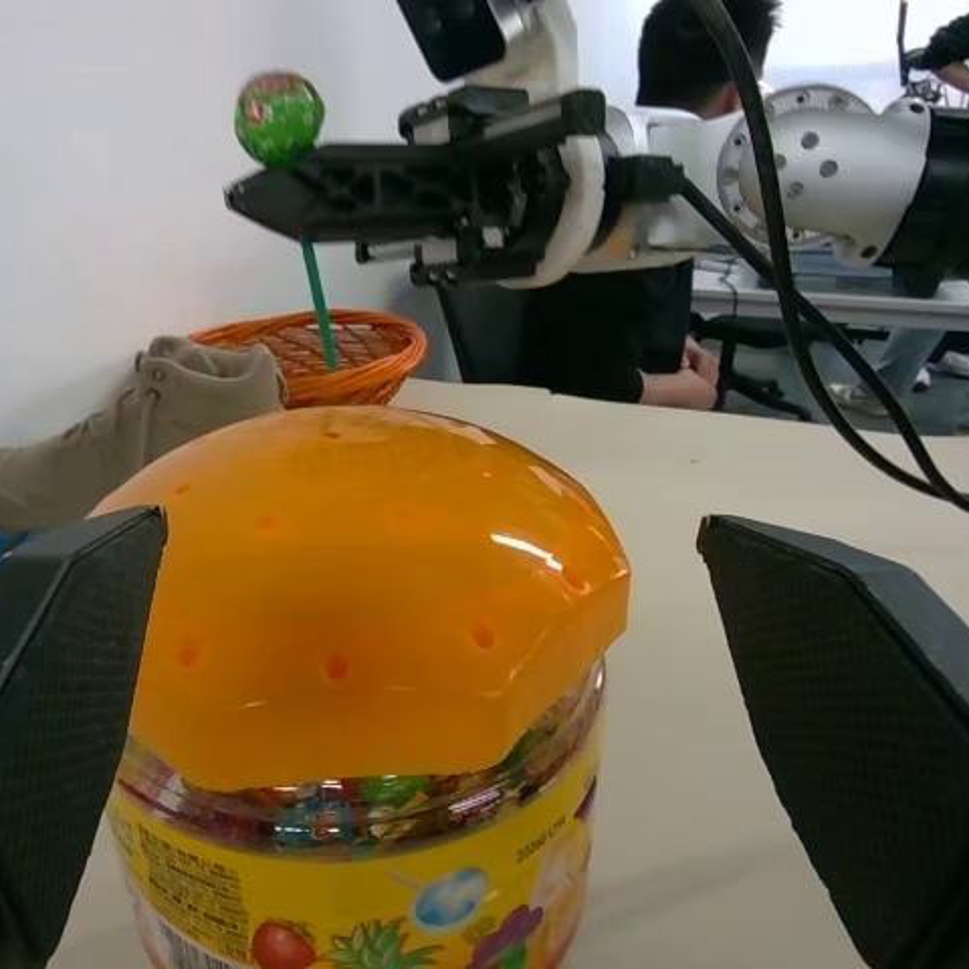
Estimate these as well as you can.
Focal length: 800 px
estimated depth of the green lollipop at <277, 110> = 0.22 meters
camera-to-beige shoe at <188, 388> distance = 0.59 meters
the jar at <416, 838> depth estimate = 0.15 meters
